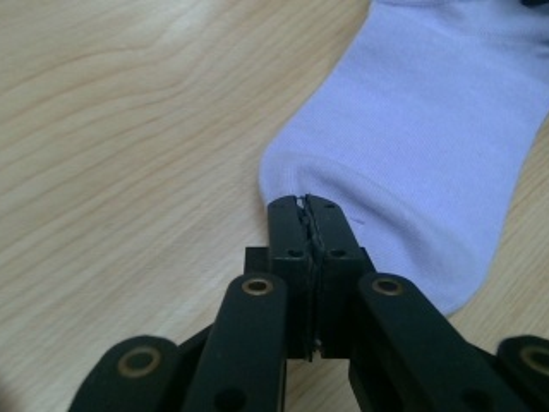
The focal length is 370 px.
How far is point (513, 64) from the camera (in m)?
0.160
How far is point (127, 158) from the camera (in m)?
0.132
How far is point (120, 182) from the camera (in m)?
0.128
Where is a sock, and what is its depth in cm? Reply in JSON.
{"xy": [405, 141], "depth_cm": 12.9}
